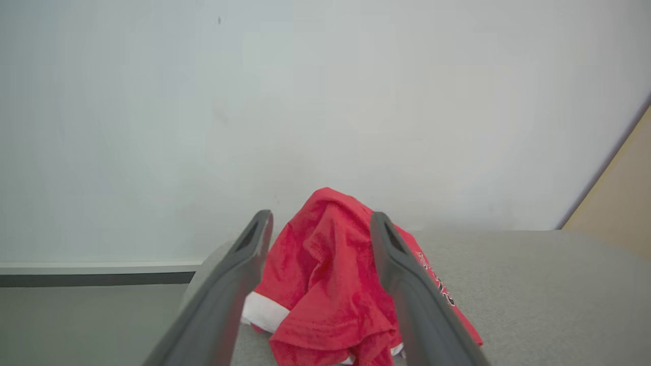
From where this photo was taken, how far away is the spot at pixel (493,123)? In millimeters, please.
646 mm.
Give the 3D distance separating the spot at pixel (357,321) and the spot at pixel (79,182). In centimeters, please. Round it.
58 cm.
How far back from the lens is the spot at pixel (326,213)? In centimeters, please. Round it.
23 cm.
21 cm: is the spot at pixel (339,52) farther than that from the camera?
Yep.
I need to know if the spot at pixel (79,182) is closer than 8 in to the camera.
Nope.
